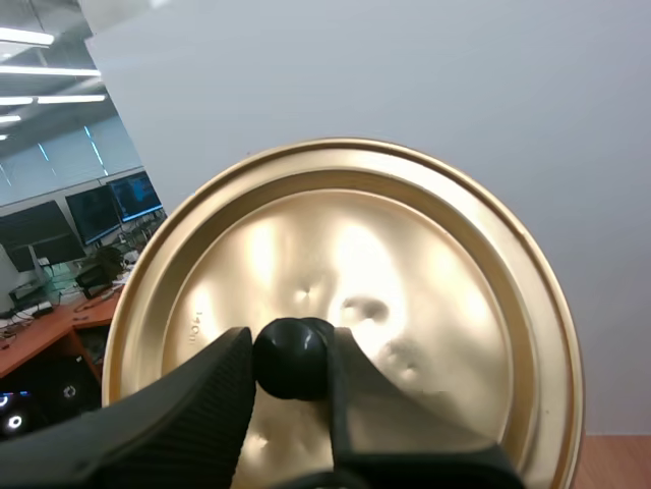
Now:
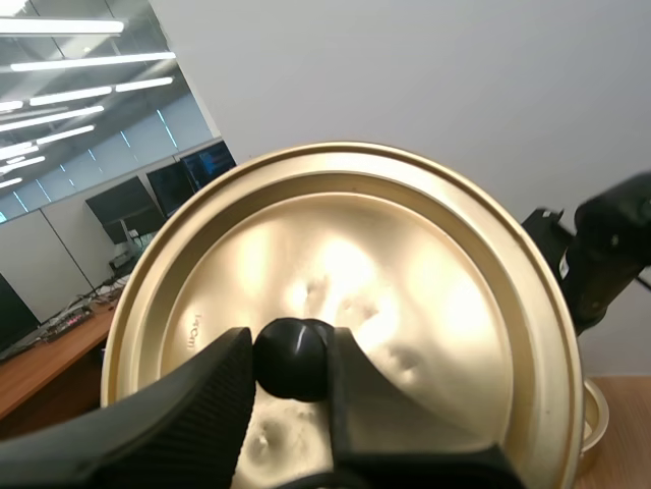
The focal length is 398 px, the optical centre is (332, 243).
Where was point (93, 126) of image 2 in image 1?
[5, 136]
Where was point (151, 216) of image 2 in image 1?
[65, 243]
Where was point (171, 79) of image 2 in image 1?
[103, 97]
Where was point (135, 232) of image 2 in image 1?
[46, 260]
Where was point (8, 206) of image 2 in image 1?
out of view
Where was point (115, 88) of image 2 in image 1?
[37, 99]
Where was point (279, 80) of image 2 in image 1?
[219, 143]
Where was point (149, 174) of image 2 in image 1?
[68, 198]
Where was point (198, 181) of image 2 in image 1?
[125, 208]
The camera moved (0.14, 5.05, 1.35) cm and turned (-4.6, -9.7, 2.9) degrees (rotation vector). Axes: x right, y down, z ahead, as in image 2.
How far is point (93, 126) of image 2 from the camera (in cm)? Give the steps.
Match in image 1: (5, 136)
Lens distortion: small
With the camera's turn undone = (5, 136) rotated by (4.6, 9.7, -2.9) degrees = (94, 129)
Parallax in y = 129 − 126 = 3 px, too small to triangulate
Estimated depth ≈ 393.4 cm
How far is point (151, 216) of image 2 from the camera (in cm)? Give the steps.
Match in image 1: (65, 243)
Lens distortion: small
With the camera's turn undone = (65, 243) rotated by (4.6, 9.7, -2.9) degrees = (153, 223)
Parallax in y = 223 − 216 = 7 px, too small to triangulate
Estimated depth ≈ 264.6 cm
